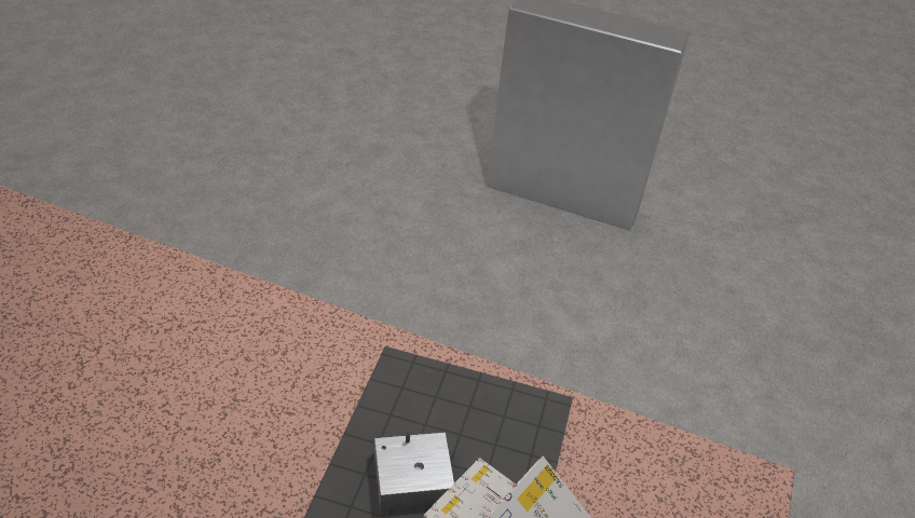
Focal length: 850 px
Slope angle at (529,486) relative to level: 32 degrees
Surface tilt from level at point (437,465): 0 degrees
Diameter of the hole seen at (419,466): 0.012 m
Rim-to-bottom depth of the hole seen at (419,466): 0.007 m
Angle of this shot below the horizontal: 43 degrees
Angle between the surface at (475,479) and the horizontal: 0 degrees
